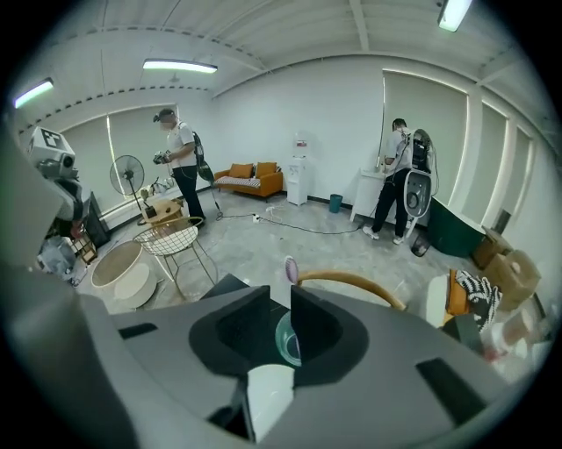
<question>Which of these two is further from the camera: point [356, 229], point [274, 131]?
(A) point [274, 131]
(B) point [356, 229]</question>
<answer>(A) point [274, 131]</answer>
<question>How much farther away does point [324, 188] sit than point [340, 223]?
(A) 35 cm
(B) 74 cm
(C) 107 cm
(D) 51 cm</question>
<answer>(D) 51 cm</answer>
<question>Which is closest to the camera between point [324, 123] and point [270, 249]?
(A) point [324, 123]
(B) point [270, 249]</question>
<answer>(B) point [270, 249]</answer>
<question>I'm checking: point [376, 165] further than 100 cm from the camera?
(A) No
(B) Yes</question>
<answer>(B) Yes</answer>
